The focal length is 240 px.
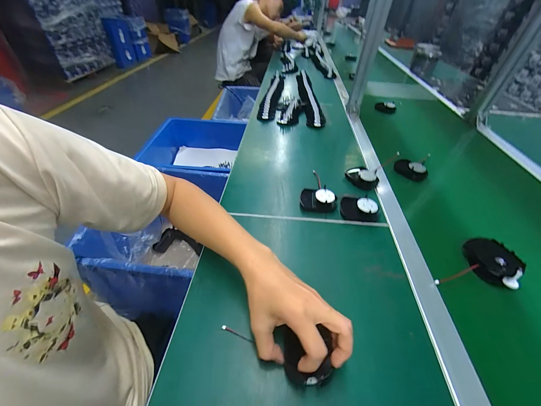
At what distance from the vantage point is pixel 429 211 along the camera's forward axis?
45.02 inches

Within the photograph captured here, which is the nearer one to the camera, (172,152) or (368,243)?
(368,243)

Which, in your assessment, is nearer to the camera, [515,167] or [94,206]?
[94,206]

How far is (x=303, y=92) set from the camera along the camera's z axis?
1112mm

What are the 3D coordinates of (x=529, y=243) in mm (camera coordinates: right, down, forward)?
(966, 152, 876)

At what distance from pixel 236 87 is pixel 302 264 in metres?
1.457

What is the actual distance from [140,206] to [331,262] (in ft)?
1.015

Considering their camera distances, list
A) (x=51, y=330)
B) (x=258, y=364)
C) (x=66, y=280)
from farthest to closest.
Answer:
1. (x=258, y=364)
2. (x=66, y=280)
3. (x=51, y=330)

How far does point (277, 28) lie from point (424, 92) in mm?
894

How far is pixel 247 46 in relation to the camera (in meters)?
1.626

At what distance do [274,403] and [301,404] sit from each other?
3.3 centimetres

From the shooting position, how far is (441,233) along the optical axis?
1133 millimetres

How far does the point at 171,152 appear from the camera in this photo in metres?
1.254

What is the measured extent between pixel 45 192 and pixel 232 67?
5.825 ft

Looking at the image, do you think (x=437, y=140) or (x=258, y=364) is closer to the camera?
(x=258, y=364)

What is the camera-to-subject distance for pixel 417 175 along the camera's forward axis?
58.3 cm

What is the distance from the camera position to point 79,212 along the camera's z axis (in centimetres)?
25.3

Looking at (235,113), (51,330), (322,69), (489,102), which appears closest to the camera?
(51,330)

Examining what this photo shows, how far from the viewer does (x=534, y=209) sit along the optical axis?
33.04 inches

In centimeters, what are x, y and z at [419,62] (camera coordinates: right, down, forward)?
(80.1, -75.7, 126.4)

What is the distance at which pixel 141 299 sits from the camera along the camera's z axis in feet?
2.170

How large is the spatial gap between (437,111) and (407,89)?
20.6 cm

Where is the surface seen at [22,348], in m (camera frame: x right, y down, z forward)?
(-0.207, 0.121, 0.197)
